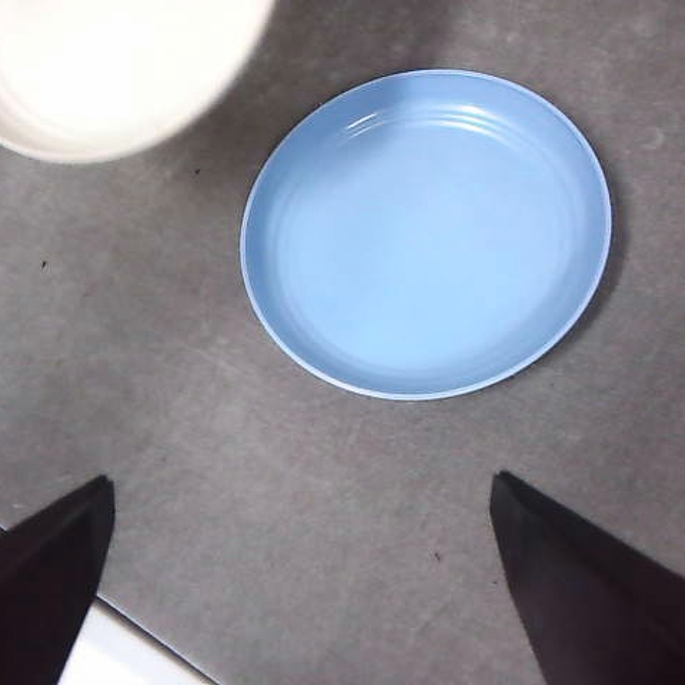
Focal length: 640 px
Report the depth value at the blue plate near (x=427, y=230).
=> About 37.2 cm
Ignoring left-right and up-down, how far ahead of the fingers along the tool axis is the white plate near (x=84, y=64)?
=> About 31.3 cm
Please tell me how far I should go up or down in the end effector's frame to center on the white plate near (x=84, y=64).
=> Up by 8.6 cm
Is the blue plate near (x=427, y=230) positioned to the left or right of the gripper in this frame?
=> Right
